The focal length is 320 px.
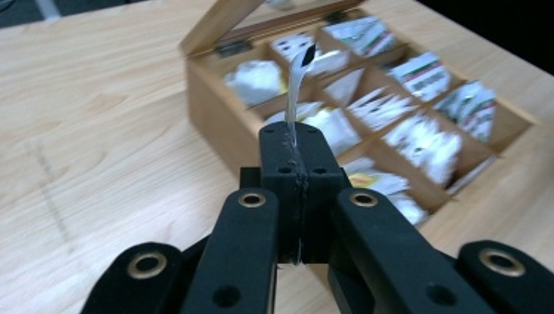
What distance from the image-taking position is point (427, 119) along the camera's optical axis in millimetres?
274

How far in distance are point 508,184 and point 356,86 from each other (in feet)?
0.64

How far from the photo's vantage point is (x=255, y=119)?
0.768 ft

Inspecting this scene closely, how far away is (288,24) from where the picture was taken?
12.67 inches

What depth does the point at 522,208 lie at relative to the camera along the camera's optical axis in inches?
12.81

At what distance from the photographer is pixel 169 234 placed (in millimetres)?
243

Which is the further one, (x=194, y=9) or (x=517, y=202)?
(x=194, y=9)

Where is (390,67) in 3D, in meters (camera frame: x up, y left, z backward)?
(0.095, -0.120, -0.346)

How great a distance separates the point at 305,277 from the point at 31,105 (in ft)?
0.99

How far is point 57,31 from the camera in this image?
0.38m

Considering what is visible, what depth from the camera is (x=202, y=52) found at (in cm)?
27.1

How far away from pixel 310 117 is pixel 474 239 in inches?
7.33

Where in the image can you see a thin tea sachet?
(298, 80)

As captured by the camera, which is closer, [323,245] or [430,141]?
[323,245]

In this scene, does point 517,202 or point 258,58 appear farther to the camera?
point 517,202

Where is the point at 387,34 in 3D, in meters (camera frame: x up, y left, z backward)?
(0.131, -0.118, -0.346)

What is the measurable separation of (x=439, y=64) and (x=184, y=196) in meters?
0.28

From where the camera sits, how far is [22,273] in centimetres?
20.8
